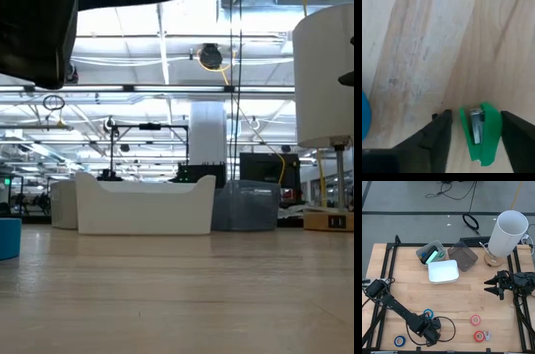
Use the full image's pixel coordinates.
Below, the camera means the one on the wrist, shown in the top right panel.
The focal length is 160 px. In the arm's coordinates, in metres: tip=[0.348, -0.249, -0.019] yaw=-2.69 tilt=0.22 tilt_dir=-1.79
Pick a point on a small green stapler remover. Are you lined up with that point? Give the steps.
Small green stapler remover: at (480, 130)
Where the gripper would land: (474, 115)
Error right in the image ≈ -0.002 m
Error up in the image ≈ -0.001 m
Image right, in the arm's axes = (cos(yaw), sin(yaw)) = (cos(-2.69), sin(-2.69)) = (-0.900, -0.436)
Image up, in the arm's axes = (-sin(yaw), cos(yaw)) = (0.436, -0.900)
Move = error right × image right + error up × image up = -0.002 × (-0.900, -0.436) + (-0.001) × (0.436, -0.900) = (0.001, 0.002) m
Target = tip + move = (0.348, -0.249) + (0.001, 0.002) = (0.349, -0.247) m
Distance to move = √(0.001² + 0.002²) = 0.002 m
Lined up (within 0.02 m)? 0.002 < 0.02, so yes
